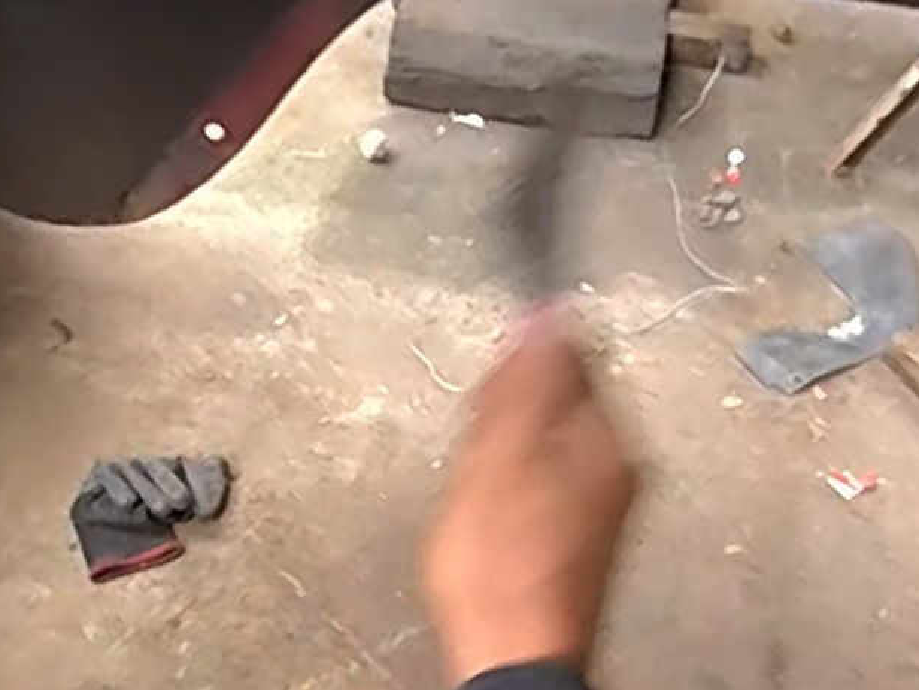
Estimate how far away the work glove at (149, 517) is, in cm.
101.7
